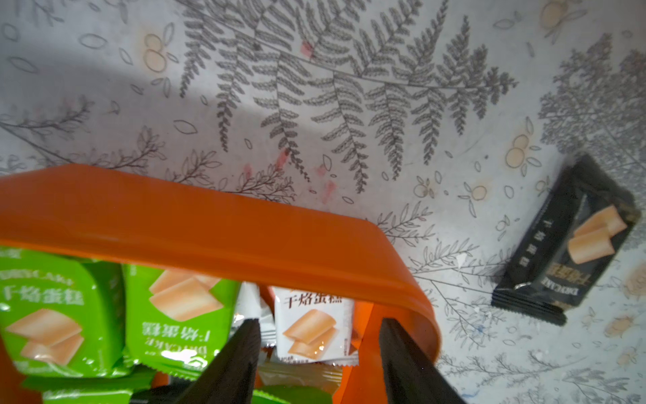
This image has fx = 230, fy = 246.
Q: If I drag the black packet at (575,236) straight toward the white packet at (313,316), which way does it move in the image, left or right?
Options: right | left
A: left
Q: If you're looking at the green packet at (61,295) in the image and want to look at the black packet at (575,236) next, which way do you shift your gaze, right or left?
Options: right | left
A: right
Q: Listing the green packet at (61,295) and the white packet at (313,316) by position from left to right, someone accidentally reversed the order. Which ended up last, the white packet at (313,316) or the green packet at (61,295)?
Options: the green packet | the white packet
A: the green packet
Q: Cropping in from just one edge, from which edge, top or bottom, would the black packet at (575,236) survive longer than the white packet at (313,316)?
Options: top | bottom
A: bottom
